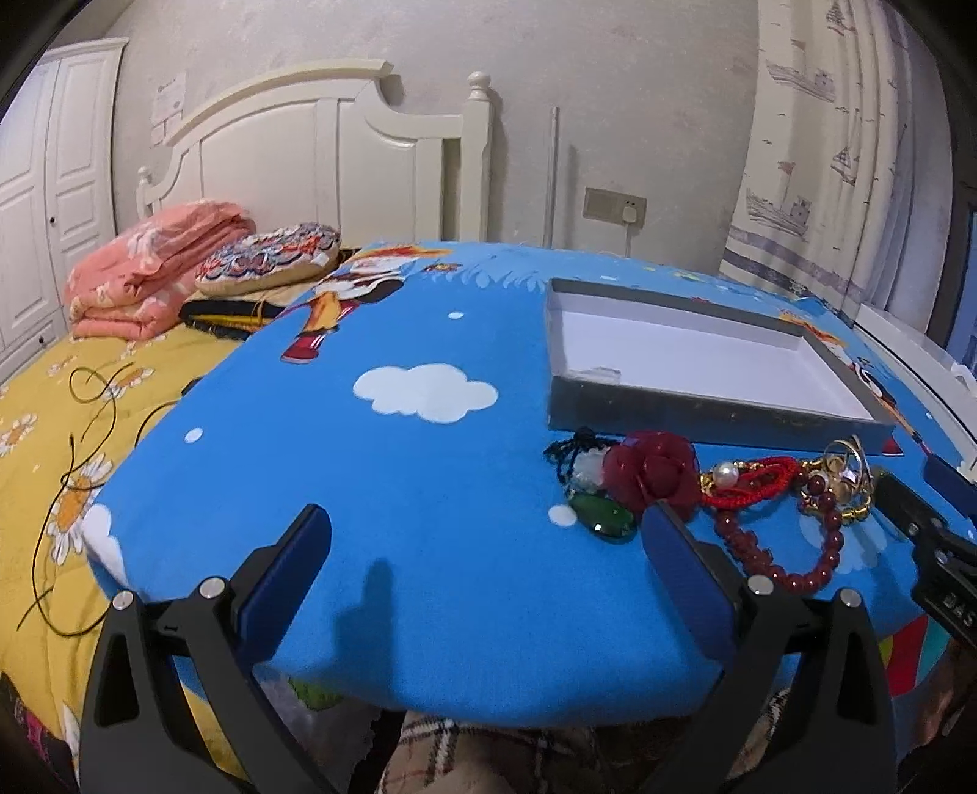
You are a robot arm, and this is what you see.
Input: Could you tell me the width of the green stone near (611, 520)? I need it in centimeters. Number only.
Output: 1.6
Input: Give me the range from the camera to the red fabric rose near (657, 468). I need it in centimeters. Number only.
Output: 14.1
Input: What's the straight distance from the green stone near (611, 520) over to the red fabric rose near (657, 468)? I need it in centimeters. Number only.
Output: 2.8
